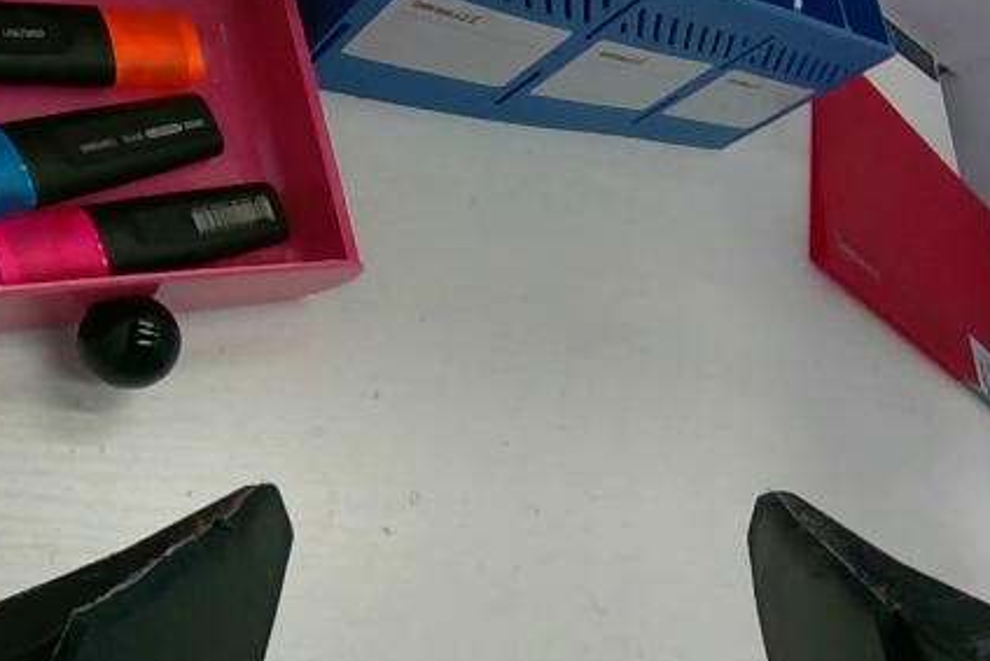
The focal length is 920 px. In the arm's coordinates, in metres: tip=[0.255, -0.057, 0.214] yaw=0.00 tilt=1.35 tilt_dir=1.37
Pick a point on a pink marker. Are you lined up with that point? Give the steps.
Pink marker: pixel (134, 230)
Going straight down, the gripper lands at: (105, 636)
Gap right in the picture ≈ -0.024 m (measured in the arm's xy plane; from this camera angle, the point appears right of the landing spot)
Gap up in the picture ≈ 0.126 m
Picture right, in the arm's axes = (cos(yaw), sin(yaw)) = (cos(0.00), sin(0.00)) = (1.000, 0.000)
Picture up, in the arm's axes = (-sin(yaw), cos(yaw)) = (0.000, 1.000)
Move = gap right * picture right + gap up * picture up = -0.024 * (1.000, 0.000) + 0.126 * (0.000, 1.000) = (-0.024, 0.126) m
Goal = tip + move = (0.255, -0.057) + (-0.024, 0.126) = (0.231, 0.069) m
Distance to move = sqrt((-0.024)^2 + 0.126^2) = 0.128 m
Lined up (within 0.02 m)? 0.128 >= 0.02, so no
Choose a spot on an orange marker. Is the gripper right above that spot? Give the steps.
Orange marker: pixel (17, 43)
Going straight down, the gripper lands at: (105, 636)
Gap right in the picture ≈ -0.071 m
Gap up in the picture ≈ 0.172 m
Picture right, in the arm's axes = (cos(yaw), sin(yaw)) = (cos(0.00), sin(0.00)) = (1.000, 0.000)
Picture up, in the arm's axes = (-sin(yaw), cos(yaw)) = (0.000, 1.000)
Move = gap right * picture right + gap up * picture up = -0.071 * (1.000, 0.000) + 0.172 * (0.000, 1.000) = (-0.071, 0.172) m
Goal = tip + move = (0.255, -0.057) + (-0.071, 0.172) = (0.184, 0.115) m
Distance to move = sqrt((-0.071)^2 + 0.172^2) = 0.186 m
Lined up (within 0.02 m)? 0.186 >= 0.02, so no
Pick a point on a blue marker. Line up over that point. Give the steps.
Blue marker: pixel (52, 157)
Going straight down, the gripper lands at: (105, 636)
Gap right in the picture ≈ -0.053 m
Gap up in the picture ≈ 0.139 m
Picture right, in the arm's axes = (cos(yaw), sin(yaw)) = (cos(0.00), sin(0.00)) = (1.000, 0.000)
Picture up, in the arm's axes = (-sin(yaw), cos(yaw)) = (0.000, 1.000)
Move = gap right * picture right + gap up * picture up = -0.053 * (1.000, 0.000) + 0.139 * (0.000, 1.000) = (-0.053, 0.139) m
Goal = tip + move = (0.255, -0.057) + (-0.053, 0.139) = (0.202, 0.082) m
Distance to move = sqrt((-0.053)^2 + 0.139^2) = 0.149 m
Lined up before the move (within 0.02 m)? 0.149 >= 0.02, so no
